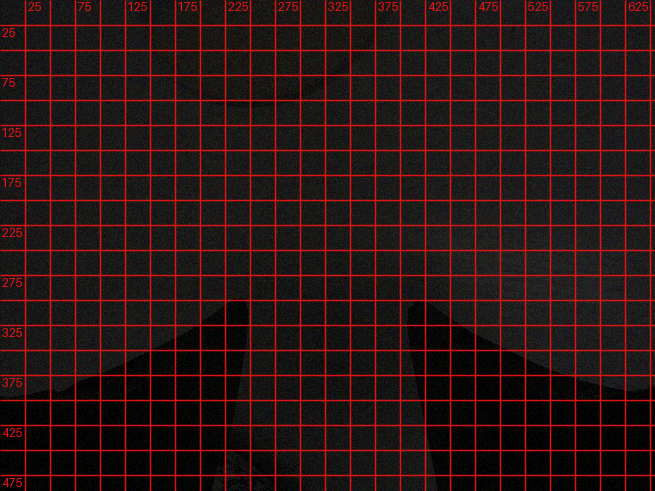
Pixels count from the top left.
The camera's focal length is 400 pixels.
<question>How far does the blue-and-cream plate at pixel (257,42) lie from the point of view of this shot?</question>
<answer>11.7 in</answer>
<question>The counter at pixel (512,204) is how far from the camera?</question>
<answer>10.0 in</answer>
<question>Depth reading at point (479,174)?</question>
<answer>10.3 in</answer>
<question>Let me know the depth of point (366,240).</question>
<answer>10.7 in</answer>
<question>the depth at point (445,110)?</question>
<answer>10.6 in</answer>
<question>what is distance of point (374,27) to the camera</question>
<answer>10.9 in</answer>
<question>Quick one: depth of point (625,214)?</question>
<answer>9.5 in</answer>
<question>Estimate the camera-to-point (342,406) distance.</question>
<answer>10.5 in</answer>
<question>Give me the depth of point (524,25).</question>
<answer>10.3 in</answer>
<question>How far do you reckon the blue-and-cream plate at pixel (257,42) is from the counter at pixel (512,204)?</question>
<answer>8.5 in</answer>
